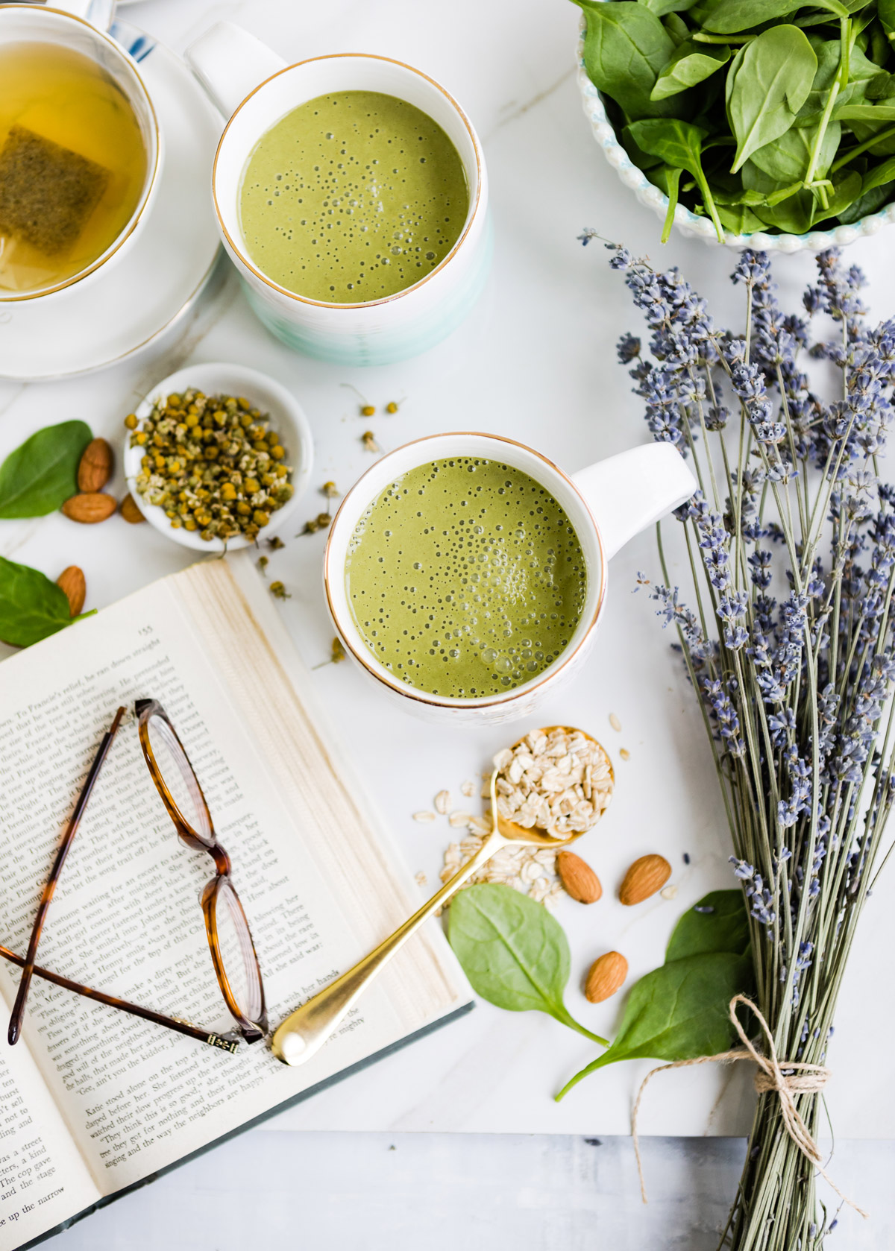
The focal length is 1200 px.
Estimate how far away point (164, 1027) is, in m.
0.444
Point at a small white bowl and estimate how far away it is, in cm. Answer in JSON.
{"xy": [259, 399], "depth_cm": 46.5}
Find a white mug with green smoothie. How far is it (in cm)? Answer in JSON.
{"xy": [485, 568], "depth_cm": 40.0}
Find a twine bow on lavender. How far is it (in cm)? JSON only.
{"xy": [764, 1085], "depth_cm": 42.5}
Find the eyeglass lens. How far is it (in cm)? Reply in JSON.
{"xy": [237, 952], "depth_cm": 44.4}
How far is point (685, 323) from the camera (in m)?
0.422
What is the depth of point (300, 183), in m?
0.422
